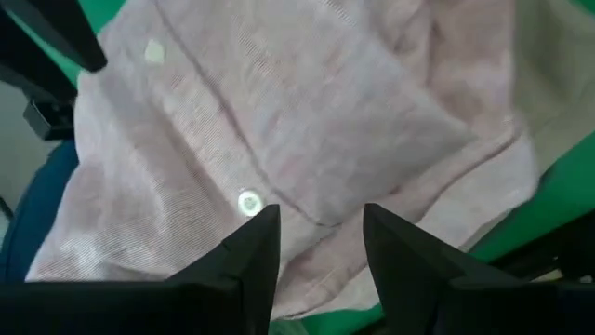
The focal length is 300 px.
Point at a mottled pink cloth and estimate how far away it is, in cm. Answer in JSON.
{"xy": [325, 103], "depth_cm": 14.3}
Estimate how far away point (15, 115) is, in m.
1.64
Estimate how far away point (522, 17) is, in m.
0.20
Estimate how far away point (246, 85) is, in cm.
15.6
